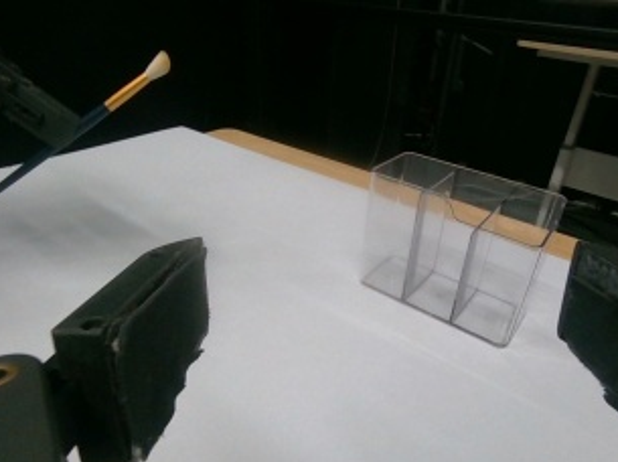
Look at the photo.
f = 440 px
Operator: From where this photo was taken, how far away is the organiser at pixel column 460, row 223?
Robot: The estimated depth of the organiser at pixel column 460, row 223 from the camera is 295 millimeters.
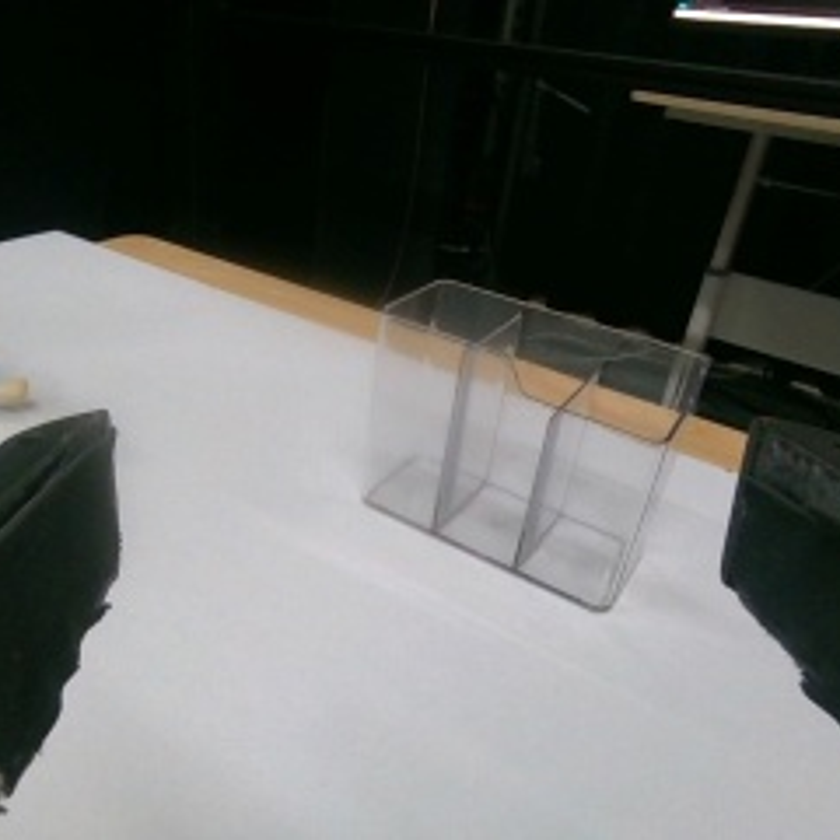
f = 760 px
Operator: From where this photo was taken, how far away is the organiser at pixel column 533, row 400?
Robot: The estimated depth of the organiser at pixel column 533, row 400 from the camera is 301 millimeters.
